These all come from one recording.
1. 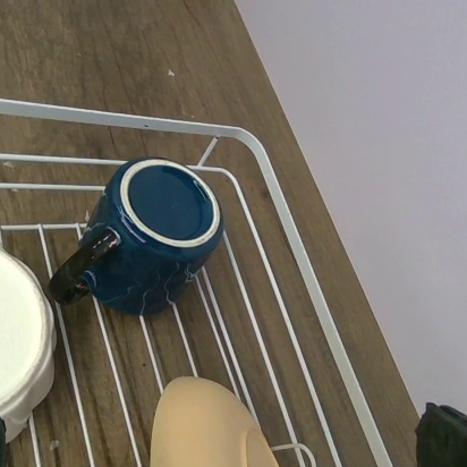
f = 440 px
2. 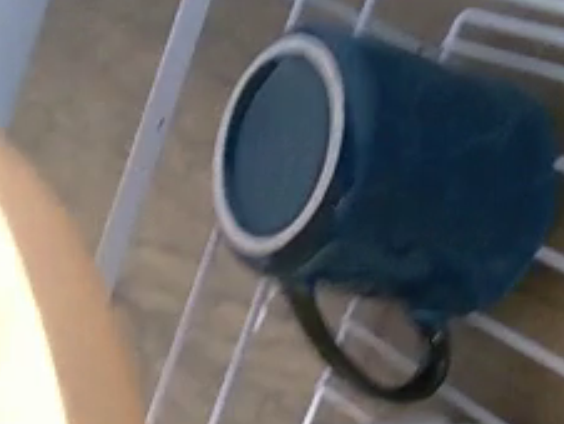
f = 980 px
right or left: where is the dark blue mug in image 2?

right

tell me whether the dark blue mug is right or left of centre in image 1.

left

